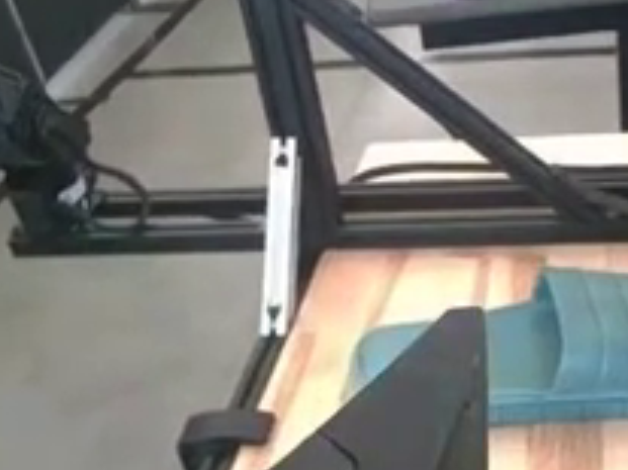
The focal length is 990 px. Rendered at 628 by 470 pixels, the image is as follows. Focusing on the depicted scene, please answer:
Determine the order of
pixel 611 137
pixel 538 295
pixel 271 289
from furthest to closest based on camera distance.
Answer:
pixel 611 137, pixel 271 289, pixel 538 295

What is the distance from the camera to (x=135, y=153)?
3.08 m

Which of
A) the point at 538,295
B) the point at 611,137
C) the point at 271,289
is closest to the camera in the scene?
the point at 538,295

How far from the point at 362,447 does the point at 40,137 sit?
810 mm

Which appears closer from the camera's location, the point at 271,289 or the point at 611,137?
the point at 271,289

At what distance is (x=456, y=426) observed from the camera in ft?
0.25

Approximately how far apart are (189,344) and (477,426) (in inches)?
87.49

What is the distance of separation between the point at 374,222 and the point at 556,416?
10.79 inches

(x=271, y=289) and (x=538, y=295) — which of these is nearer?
(x=538, y=295)

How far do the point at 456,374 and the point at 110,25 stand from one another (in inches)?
154.48

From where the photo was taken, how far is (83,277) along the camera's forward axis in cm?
260.5

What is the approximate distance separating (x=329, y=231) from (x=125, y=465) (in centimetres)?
128.6

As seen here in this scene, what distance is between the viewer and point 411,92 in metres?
0.75

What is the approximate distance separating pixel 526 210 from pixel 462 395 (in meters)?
0.74

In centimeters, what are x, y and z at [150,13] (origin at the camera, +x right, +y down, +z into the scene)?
(-62.7, -87.5, 399.9)

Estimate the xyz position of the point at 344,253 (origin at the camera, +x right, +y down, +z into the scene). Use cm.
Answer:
(2.8, 1.5, 83.5)

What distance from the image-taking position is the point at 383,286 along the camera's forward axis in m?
0.78

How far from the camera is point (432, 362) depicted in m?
0.09

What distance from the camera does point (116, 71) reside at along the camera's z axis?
3.69m

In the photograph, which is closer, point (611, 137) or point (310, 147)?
point (310, 147)

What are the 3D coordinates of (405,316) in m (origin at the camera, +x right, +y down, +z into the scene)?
(0.070, 0.061, 0.741)

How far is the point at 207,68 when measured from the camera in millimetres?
3529

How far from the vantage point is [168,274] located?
2.53 metres
